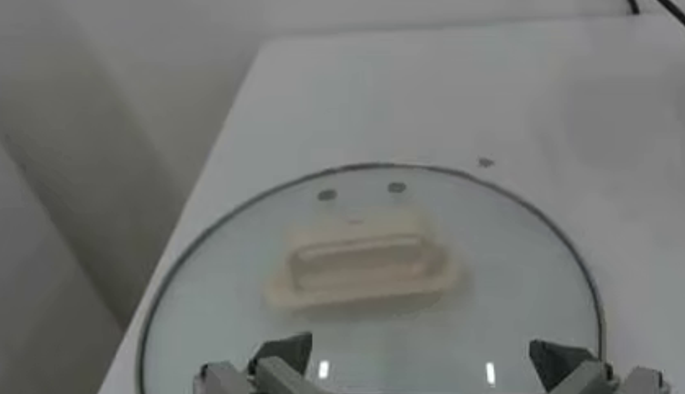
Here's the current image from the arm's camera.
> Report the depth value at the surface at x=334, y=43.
Roughly 0.641 metres from the viewpoint.
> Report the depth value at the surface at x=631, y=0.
Roughly 0.604 metres from the viewpoint.
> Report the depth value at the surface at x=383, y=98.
Roughly 0.533 metres from the viewpoint.
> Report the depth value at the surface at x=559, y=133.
Roughly 0.455 metres from the viewpoint.
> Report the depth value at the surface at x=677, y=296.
Roughly 0.313 metres from the viewpoint.
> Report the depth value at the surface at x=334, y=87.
Roughly 0.561 metres from the viewpoint.
